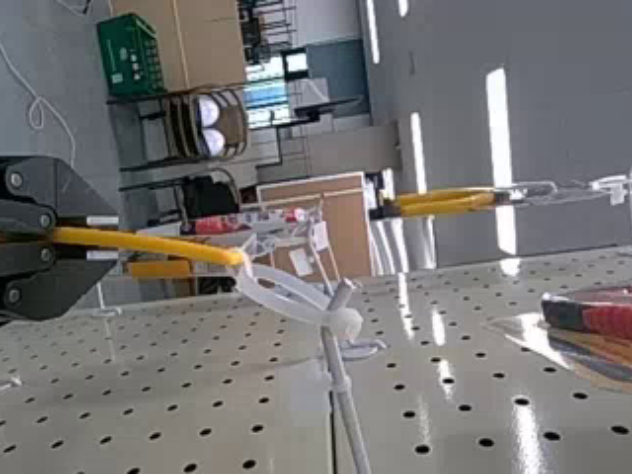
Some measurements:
Query: What's the spatial distance between the spot at pixel (593, 131) and the peg hook at (342, 395), in metres? Roughly is fine. Number only. Write skip for anything that's not in the picture.
Result: 2.4
Query: Could you estimate how far the spot at pixel (157, 56) is from the camera, in metres? Roughly is fine. Number only.
Result: 3.2
Query: Does the gap between the lens and the spot at pixel (105, 168) exceed 7 metres? Answer yes or no.
Result: no
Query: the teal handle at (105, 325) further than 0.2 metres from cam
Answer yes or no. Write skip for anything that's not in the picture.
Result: skip
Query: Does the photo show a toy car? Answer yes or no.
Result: no
